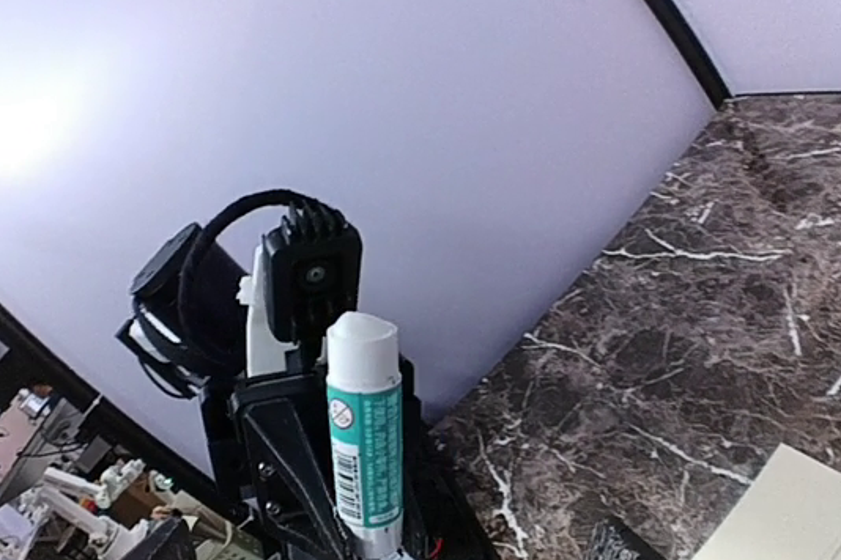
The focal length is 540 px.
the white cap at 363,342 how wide 0.8 inches.
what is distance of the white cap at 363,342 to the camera 6.1 inches.
